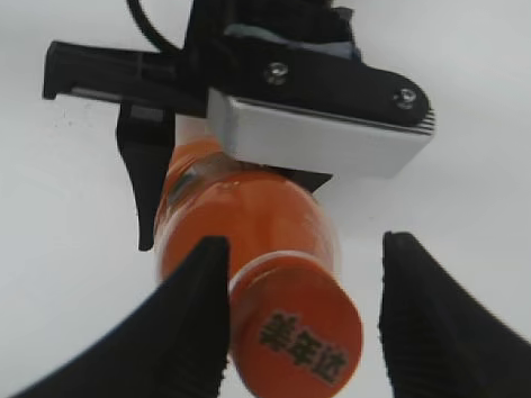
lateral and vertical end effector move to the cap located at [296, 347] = Left 0.1 in, down 0.5 in
